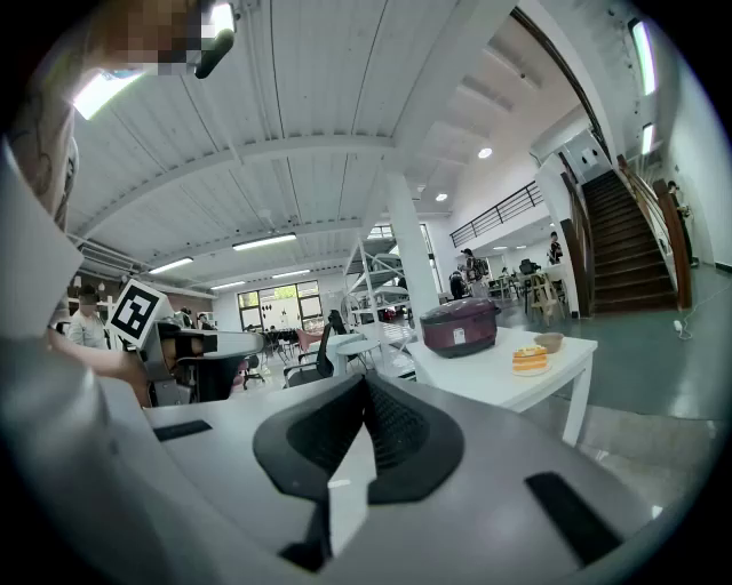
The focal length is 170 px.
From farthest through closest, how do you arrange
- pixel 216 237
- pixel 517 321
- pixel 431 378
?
pixel 216 237
pixel 517 321
pixel 431 378

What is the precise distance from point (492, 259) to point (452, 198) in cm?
365.5

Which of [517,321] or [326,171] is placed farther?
[517,321]

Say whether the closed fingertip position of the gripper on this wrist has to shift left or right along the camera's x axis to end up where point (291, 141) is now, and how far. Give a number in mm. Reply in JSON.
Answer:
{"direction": "left", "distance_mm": 773}

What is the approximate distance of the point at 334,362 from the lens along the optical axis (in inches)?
81.03

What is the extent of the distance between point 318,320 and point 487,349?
520.2 centimetres

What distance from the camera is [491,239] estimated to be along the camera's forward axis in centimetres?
598.2

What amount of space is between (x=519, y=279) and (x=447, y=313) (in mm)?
3285

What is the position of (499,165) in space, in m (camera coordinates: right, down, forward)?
(5.135, -4.819, 4.787)

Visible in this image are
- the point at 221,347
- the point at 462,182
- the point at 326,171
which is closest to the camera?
the point at 221,347

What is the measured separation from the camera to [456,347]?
667 mm

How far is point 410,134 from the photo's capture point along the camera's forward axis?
1.390 meters

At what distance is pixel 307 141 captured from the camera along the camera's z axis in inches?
56.02

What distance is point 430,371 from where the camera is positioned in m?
0.649

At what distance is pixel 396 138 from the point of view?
1555 millimetres

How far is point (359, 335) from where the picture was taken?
104.50 inches

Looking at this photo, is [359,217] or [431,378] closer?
[431,378]

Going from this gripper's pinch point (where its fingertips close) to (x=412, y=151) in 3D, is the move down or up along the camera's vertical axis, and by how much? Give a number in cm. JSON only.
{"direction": "up", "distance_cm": 164.6}

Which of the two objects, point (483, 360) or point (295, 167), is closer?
point (483, 360)

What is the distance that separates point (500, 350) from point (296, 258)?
5076 mm

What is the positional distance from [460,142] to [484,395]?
788.4cm

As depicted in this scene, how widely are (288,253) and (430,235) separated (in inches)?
238.01

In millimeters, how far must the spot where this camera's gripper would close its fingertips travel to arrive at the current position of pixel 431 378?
623

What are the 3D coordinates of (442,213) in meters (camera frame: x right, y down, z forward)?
(3.630, -3.671, 7.458)

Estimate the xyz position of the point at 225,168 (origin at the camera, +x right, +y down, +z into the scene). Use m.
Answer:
(-1.471, -1.278, 1.288)

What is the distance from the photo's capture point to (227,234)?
2.790 meters

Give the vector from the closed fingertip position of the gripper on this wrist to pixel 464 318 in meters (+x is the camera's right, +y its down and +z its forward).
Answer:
(0.417, 0.065, 0.548)
